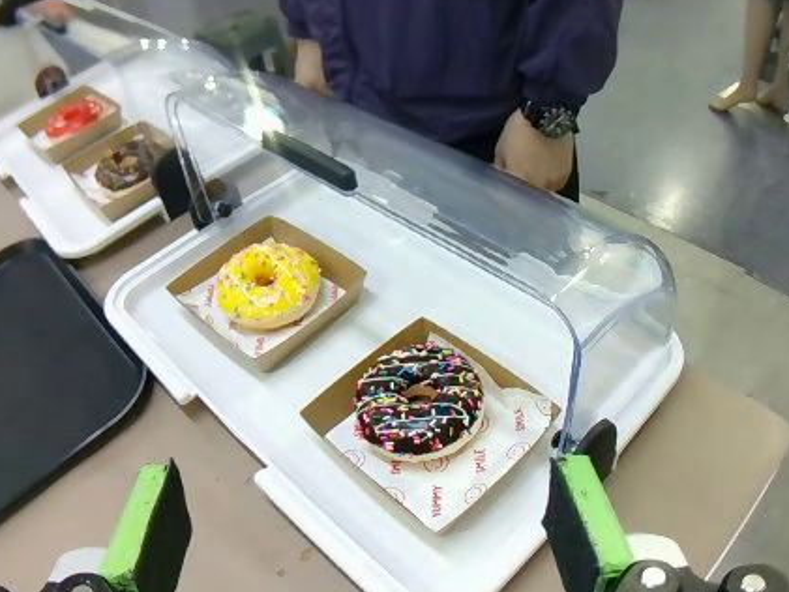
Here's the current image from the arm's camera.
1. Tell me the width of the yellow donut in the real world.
0.09 meters.
